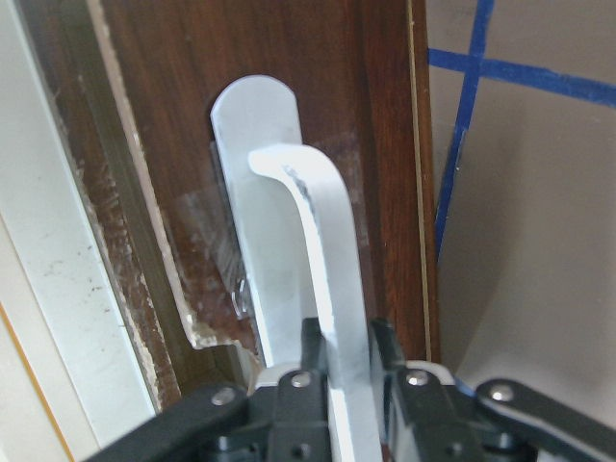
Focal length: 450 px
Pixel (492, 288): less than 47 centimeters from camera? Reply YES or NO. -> YES
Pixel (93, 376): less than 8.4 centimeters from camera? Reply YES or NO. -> NO
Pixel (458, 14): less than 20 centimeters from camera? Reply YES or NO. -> NO
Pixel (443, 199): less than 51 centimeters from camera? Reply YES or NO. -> YES
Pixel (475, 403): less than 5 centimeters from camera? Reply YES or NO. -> NO
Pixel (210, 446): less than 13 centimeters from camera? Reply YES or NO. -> YES
